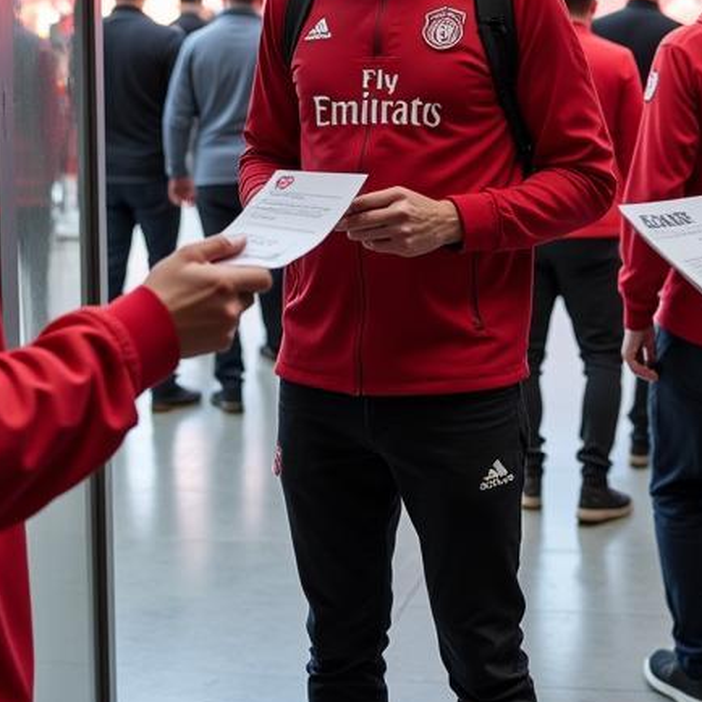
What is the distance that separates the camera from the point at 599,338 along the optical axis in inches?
216

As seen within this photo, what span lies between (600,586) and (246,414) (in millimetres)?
2656

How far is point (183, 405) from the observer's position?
7313 millimetres

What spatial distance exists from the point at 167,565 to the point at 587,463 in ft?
4.91

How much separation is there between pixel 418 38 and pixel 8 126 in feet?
2.15

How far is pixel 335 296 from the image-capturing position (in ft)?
8.34

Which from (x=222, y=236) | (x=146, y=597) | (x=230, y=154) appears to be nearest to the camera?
(x=222, y=236)

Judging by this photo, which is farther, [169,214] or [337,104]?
[169,214]

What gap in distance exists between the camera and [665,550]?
3.82 m

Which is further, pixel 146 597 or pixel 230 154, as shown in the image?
pixel 230 154

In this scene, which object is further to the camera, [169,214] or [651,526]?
[169,214]

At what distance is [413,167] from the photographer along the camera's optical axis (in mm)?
2494

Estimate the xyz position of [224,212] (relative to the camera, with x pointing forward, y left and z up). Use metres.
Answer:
(6.99, 0.56, 0.61)

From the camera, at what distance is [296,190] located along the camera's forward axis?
2108 mm

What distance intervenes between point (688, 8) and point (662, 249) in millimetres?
23065

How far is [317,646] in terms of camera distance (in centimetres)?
272

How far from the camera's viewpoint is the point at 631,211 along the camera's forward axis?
66.9 inches

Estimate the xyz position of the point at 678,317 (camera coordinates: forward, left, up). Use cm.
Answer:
(353, -73, 7)

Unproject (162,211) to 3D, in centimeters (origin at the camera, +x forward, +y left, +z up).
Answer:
(731, 87, 65)

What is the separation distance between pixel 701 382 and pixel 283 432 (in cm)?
127

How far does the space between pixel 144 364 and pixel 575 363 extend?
24.2ft

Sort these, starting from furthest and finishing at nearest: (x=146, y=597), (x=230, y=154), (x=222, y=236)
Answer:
1. (x=230, y=154)
2. (x=146, y=597)
3. (x=222, y=236)

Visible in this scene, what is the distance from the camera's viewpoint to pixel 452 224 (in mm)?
2393
